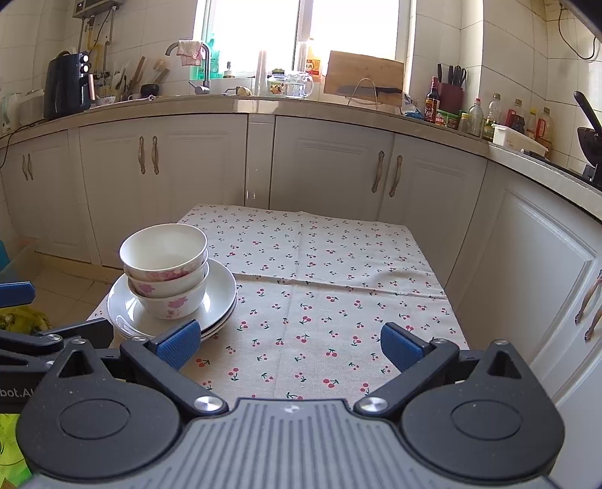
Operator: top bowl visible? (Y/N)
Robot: Y.
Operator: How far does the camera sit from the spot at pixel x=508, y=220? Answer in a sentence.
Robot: The camera is 688 millimeters from the spot at pixel x=508, y=220.
